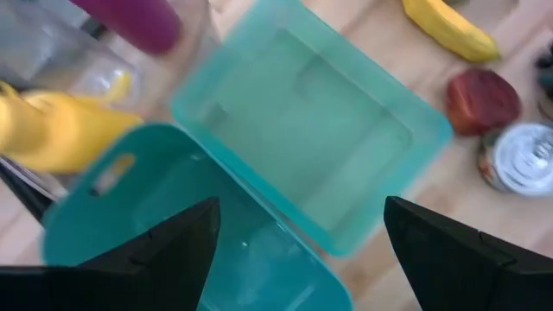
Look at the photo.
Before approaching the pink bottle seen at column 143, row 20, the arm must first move 159 millimetres to the left and 93 millimetres up.
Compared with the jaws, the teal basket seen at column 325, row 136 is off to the right.
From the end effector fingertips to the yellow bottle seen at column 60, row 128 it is 232 millimetres.
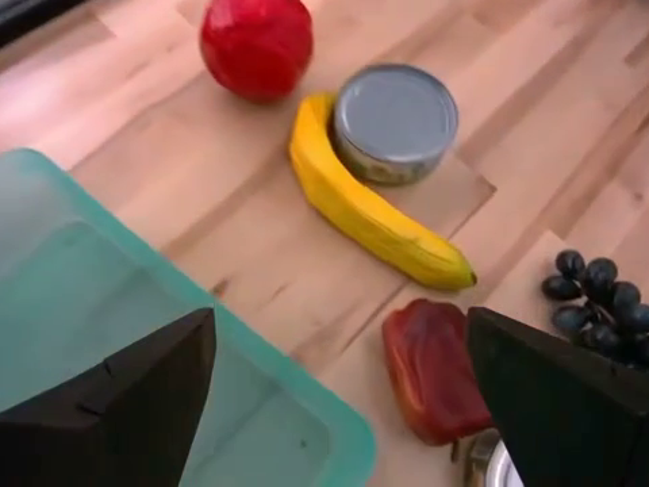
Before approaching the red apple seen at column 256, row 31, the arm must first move 41 millimetres to the left and 89 millimetres up.
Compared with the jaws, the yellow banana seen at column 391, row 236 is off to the right.
